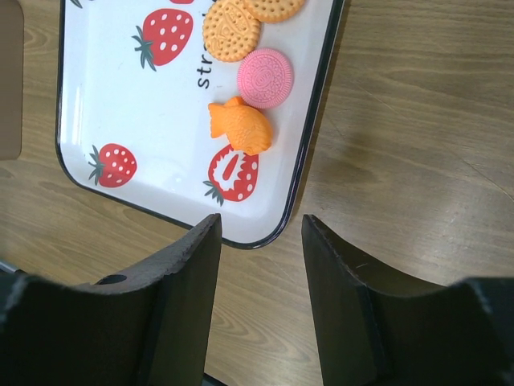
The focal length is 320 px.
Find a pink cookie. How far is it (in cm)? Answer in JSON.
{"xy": [265, 78], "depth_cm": 23.7}
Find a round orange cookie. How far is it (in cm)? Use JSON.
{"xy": [231, 30], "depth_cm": 23.6}
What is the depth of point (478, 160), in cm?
20.4
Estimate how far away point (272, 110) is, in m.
0.24
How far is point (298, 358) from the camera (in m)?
0.28
